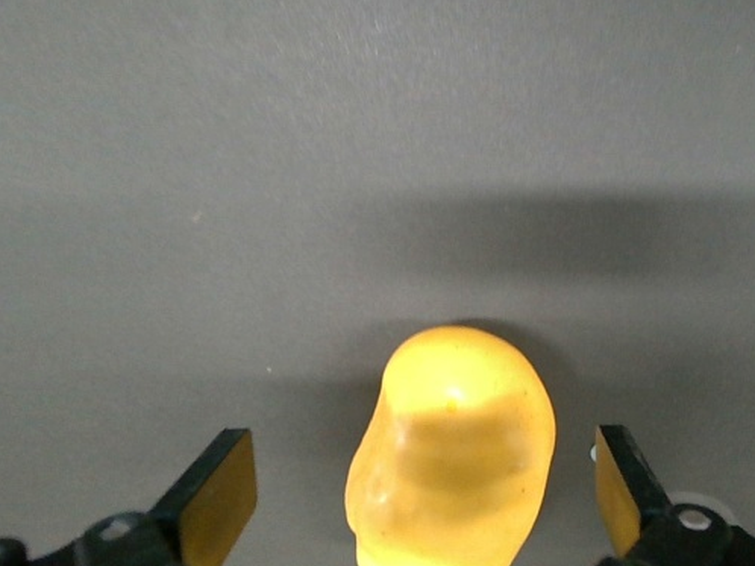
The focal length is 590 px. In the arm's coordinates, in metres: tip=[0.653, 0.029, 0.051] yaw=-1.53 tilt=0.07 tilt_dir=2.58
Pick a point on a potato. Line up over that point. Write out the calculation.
Potato: at (451, 465)
Spot straight below the gripper: (430, 448)
Error right in the picture ≈ 0.006 m
Error up in the picture ≈ -0.004 m
Picture right, in the arm's axes = (cos(yaw), sin(yaw)) = (cos(-1.53), sin(-1.53)) = (0.041, -0.999)
Picture up, in the arm's axes = (-sin(yaw), cos(yaw)) = (0.999, 0.041)
Move = error right × picture right + error up × picture up = 0.006 × (0.041, -0.999) + (-0.004) × (0.999, 0.041) = (-0.004, -0.006) m
Goal = tip + move = (0.653, 0.029) + (-0.004, -0.006) = (0.649, 0.023) m
Distance to move = √((-0.004)² + (-0.006)²) = 0.007 m
Lined up to begin with (within 0.02 m)? 0.007 < 0.02, so yes
